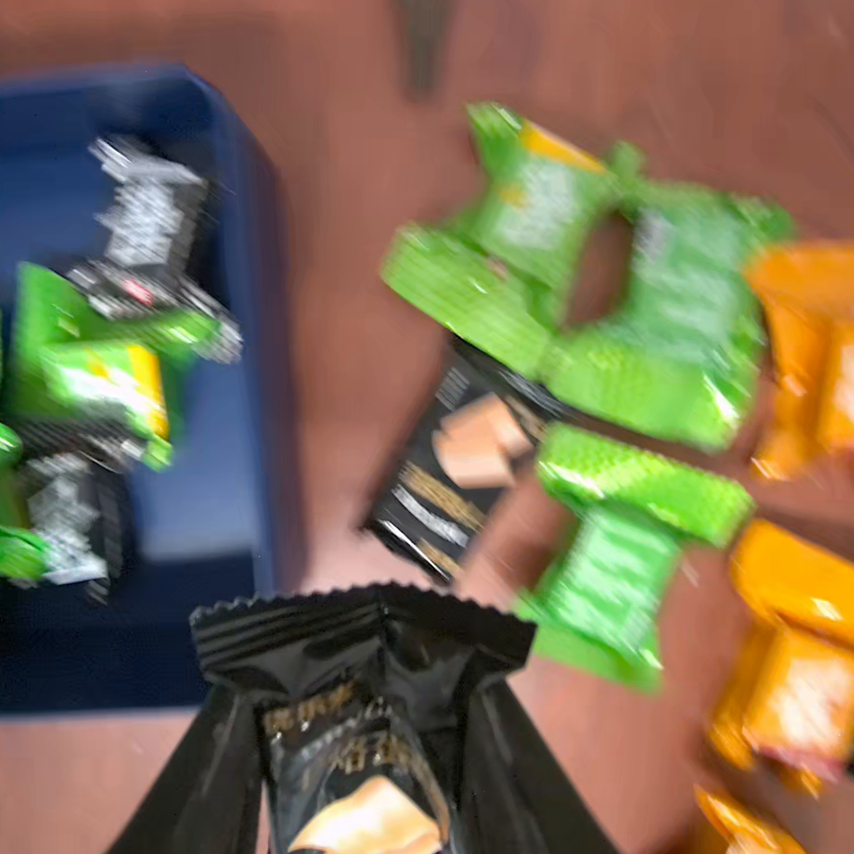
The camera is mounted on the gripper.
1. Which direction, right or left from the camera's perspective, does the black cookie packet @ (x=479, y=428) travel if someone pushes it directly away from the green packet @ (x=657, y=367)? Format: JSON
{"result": "left"}
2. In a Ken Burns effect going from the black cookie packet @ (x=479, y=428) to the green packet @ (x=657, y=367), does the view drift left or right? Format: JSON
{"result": "right"}
